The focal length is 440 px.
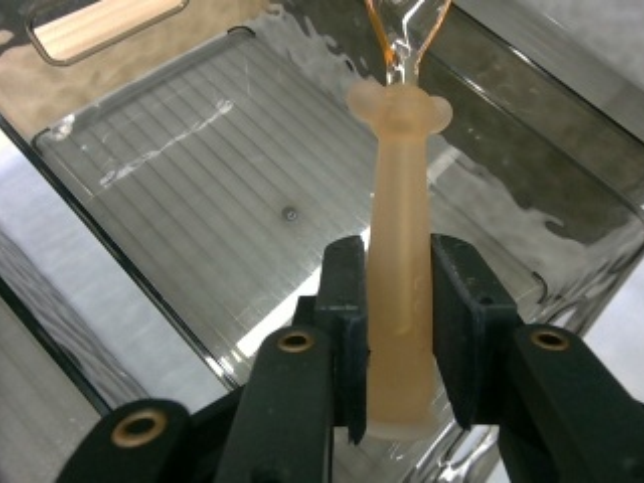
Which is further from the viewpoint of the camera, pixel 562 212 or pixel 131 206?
pixel 131 206

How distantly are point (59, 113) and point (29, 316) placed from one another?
6.23 inches

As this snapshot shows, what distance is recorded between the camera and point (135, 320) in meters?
0.210

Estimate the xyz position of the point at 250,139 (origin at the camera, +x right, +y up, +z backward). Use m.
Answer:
(-0.040, 0.059, -0.257)

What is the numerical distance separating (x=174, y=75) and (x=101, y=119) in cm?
5.0

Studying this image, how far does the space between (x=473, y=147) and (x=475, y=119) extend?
1.6cm

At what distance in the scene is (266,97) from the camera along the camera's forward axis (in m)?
0.271

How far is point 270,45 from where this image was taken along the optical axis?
0.948 feet

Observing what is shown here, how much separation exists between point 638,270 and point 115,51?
32.0cm

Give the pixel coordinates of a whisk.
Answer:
(397, 232)

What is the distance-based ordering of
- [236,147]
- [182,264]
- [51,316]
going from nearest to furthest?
[51,316] → [182,264] → [236,147]

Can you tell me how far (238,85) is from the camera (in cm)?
27.4

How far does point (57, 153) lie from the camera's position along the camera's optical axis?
247mm

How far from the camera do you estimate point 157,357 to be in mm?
204

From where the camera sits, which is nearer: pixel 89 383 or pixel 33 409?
pixel 89 383

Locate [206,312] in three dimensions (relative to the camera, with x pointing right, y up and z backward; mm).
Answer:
(-54, -34, -213)

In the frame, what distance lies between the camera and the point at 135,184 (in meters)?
0.241

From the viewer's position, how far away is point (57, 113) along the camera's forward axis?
0.251m
